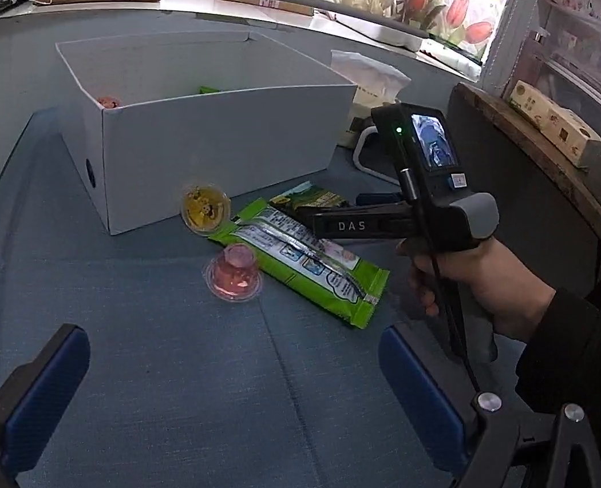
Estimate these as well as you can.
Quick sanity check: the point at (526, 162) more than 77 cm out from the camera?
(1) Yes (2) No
1
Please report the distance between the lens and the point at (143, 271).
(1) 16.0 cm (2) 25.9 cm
2
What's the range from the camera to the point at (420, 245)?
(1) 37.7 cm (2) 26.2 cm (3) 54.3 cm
2
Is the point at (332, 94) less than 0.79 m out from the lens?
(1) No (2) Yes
2
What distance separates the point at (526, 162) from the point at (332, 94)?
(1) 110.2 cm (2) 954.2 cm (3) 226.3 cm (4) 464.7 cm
1
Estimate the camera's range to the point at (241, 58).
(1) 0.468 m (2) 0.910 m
1
